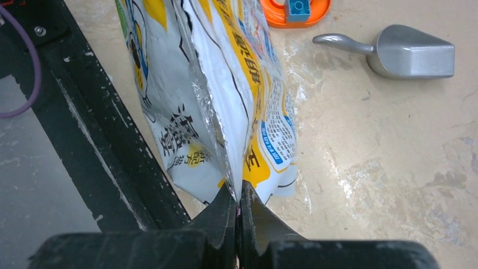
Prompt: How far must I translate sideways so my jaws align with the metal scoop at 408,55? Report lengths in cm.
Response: 26.5 cm to the right, more or less.

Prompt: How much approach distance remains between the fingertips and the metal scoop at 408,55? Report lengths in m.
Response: About 0.318 m, forward only.

